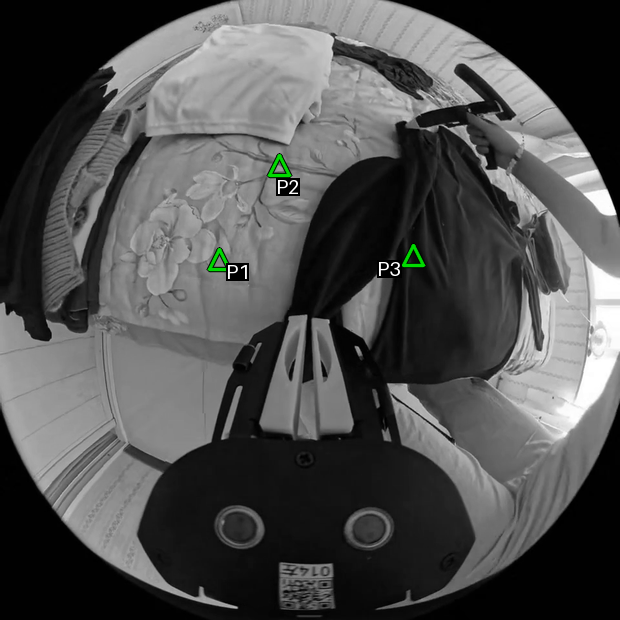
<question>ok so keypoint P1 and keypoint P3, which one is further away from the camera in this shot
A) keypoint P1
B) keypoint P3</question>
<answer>B</answer>
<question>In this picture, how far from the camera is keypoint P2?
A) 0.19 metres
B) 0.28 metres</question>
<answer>A</answer>
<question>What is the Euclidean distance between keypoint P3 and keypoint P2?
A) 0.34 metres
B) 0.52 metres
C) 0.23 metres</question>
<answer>C</answer>
